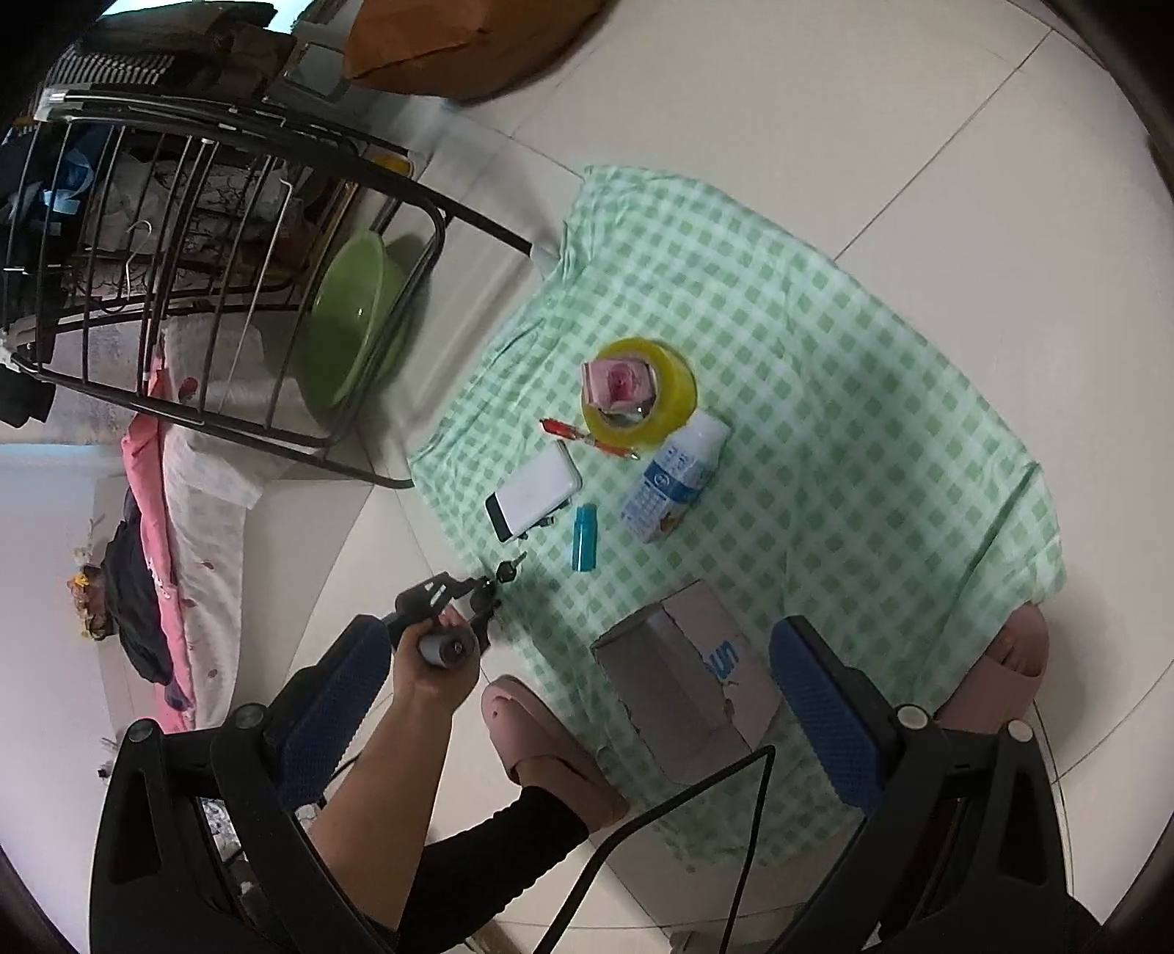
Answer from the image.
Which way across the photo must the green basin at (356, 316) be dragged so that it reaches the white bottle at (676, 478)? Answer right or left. Right.
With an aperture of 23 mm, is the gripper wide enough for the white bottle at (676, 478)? No.
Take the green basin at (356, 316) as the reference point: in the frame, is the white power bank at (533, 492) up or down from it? Down.
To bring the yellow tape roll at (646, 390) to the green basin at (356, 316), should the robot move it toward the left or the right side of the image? Left.
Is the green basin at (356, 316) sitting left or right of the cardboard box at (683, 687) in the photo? Left.
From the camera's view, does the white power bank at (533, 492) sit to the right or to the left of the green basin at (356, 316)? Right.
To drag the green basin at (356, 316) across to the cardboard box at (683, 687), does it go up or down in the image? Down.
